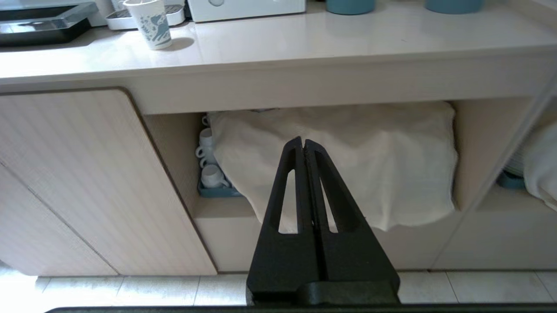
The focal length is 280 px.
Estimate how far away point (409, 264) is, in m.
1.036
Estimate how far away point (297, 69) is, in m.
0.527
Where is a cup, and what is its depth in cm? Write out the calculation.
Location: (213, 181)
Edges: (215, 165), (215, 188)
Size in pixels = 188 - 165 = 23 px
Real size ~ 7.3 cm
Depth = focal length * real size / size in pixels = 280 * 7.3 / 23 = 88.9 cm
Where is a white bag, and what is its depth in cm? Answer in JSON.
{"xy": [385, 141], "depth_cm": 76.8}
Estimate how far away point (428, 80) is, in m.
0.535
